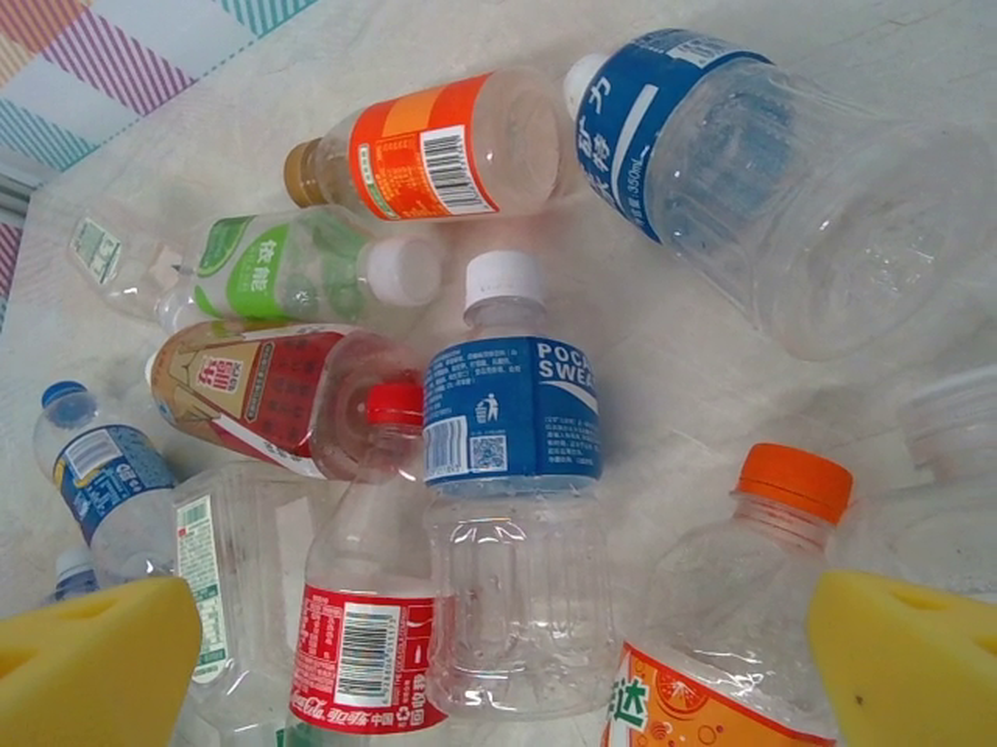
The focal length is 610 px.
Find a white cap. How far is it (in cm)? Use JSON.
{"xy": [507, 273], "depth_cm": 22.9}
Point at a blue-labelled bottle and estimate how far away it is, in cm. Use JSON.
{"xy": [116, 483], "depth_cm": 34.1}
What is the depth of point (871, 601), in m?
0.079
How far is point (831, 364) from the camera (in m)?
0.203
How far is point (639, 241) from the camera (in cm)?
25.2
